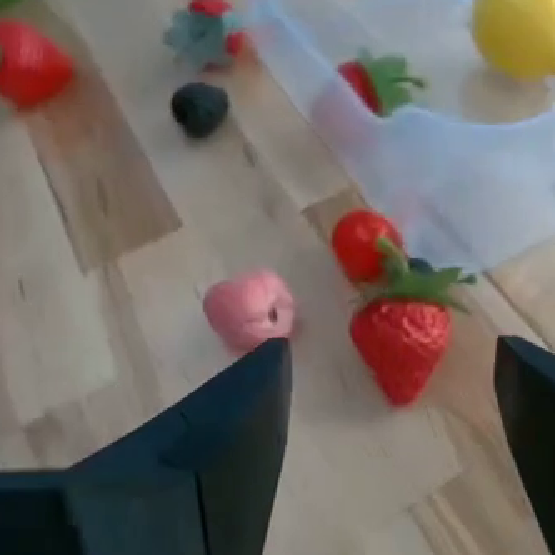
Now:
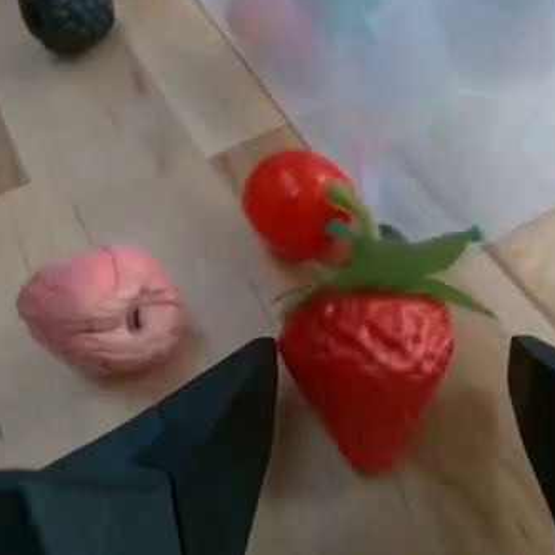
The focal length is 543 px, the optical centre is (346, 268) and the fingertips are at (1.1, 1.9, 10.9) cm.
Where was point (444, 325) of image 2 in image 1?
[446, 319]
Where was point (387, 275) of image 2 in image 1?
[414, 291]
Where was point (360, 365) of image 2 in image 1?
[402, 339]
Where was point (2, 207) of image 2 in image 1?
[168, 242]
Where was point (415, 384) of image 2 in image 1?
[432, 350]
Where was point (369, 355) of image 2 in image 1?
[407, 333]
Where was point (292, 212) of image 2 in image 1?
[362, 251]
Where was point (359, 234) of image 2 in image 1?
[404, 265]
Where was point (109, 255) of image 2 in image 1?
[260, 277]
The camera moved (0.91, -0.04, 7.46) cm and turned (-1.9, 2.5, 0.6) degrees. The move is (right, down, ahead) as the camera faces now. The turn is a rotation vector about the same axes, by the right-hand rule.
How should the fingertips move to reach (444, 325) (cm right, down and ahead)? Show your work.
Match in image 1: (446, 319)
Lens distortion: small
Corrected for the turn = (446, 319) rotated by (1.9, -2.5, -0.6) degrees = (422, 300)
Shift in y = 300 − 325 = -25 px
Pixels from centre = 300 − 268 = 32 px
Depth = (focal length × move down − pixels from centre × move ahead) / shift = (543 × (-0.04) − 32 × 7.46) / (-25) = (-21.72 − 238.72) / (-25) = -260.44 / (-25) = 10.4 cm
Right of the camera = (x − centre x) × depth / focal length = (444 − 346) × 10.4 / 543 = 1.9 cm
Down from the camera = (y − centre y) × depth / focal length = (325 − 268) × 10.4 / 543 = 1.1 cm
Offset = (right, down, depth) − fingertips = (1.9, 1.1, 10.4) − (1.1, 1.9, 10.9) = (0.8, -0.8, -0.5) cm
Between the fingers? yes
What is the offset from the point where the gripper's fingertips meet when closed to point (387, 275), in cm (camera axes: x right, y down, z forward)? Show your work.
Match in image 1: (414, 291)
Lens distortion: small
Corrected for the turn = (414, 291) rotated by (1.9, -2.5, -0.6) degrees = (390, 272)
Shift in x = 390 − 387 = 3 px, too small to triangulate
Depth ≈ 10.1 cm
Right of the camera = (x − centre x) × depth / focal length = (387 − 346) × 10.1 / 543 = 0.8 cm
Down from the camera = (y − centre y) × depth / focal length = (275 − 268) × 10.1 / 543 = 0.1 cm
Offset = (right, down, depth) − fingertips = (0.8, 0.1, 10.1) − (1.1, 1.9, 10.9) = (-0.3, -1.8, -0.8) cm
Between the fingers? no
